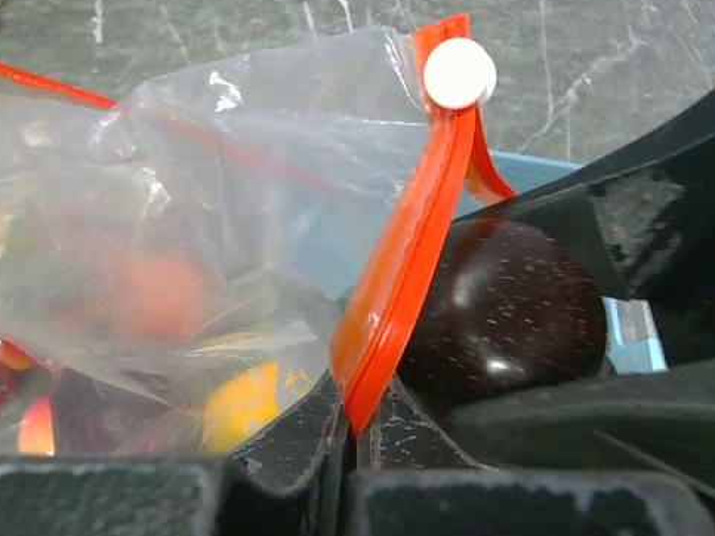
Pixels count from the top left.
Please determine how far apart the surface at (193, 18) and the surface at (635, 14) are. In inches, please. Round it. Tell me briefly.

The actual distance between the surface at (193, 18) and the surface at (635, 14) is close to 20in.

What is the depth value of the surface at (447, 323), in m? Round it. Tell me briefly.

From the viewpoint of this photo, the surface at (447, 323) is 0.14m away.

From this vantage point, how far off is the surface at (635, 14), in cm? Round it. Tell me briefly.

From the lens, the surface at (635, 14) is about 68cm away.

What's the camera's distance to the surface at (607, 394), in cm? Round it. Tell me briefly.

The range from the camera to the surface at (607, 394) is 12cm.

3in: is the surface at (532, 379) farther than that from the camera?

Yes.

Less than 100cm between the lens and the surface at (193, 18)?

Yes.

